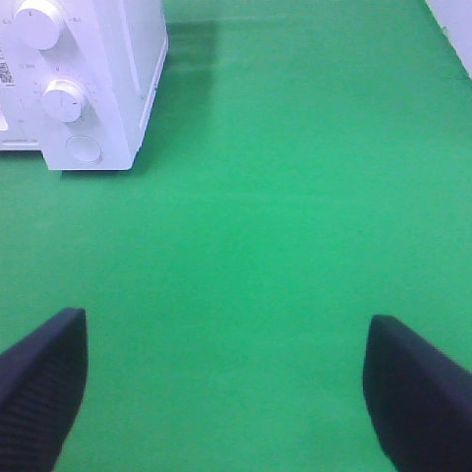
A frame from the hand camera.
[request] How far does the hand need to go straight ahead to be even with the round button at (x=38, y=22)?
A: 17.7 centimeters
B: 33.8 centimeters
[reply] B
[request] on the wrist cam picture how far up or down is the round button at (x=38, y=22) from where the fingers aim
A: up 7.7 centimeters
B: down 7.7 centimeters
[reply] A
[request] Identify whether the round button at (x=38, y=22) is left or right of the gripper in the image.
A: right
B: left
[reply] B
